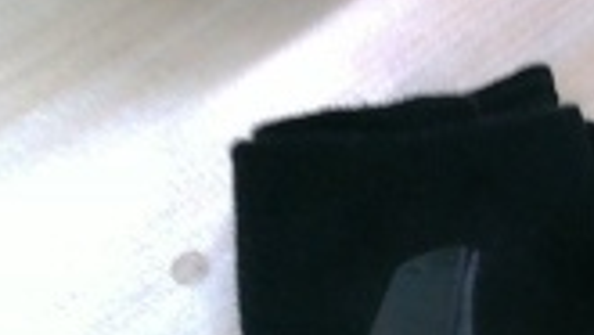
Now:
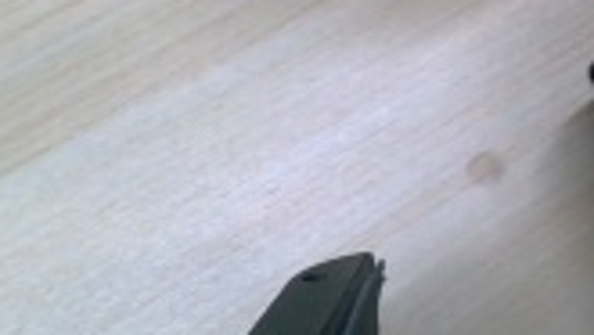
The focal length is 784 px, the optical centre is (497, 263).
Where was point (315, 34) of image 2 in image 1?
[3, 153]
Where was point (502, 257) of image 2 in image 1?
out of view
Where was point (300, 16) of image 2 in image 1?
out of view
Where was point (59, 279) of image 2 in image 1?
out of view
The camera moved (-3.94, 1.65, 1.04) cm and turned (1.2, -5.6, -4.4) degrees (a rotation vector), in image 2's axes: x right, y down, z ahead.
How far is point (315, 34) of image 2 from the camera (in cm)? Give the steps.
Same point in image 1: (3, 153)
Lens distortion: small
Corrected for the turn = (3, 153) rotated by (-1.2, 5.6, 4.4) degrees = (114, 142)
Shift in x = 114 - 315 = -201 px
Pixels from centre = 114 - 497 = -383 px
Depth = (focal length * move right - pixels from centre * move ahead) / shift = (784 * (-3.94) - (-383) * 1.04) / (-201) = (-3088.96 - (-398.32)) / (-201) = -2690.64 / (-201) = 13.4 cm
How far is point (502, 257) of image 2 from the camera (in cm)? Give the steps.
Same point in image 1: out of view, so can't triangulate
Depth: about 13.4 cm
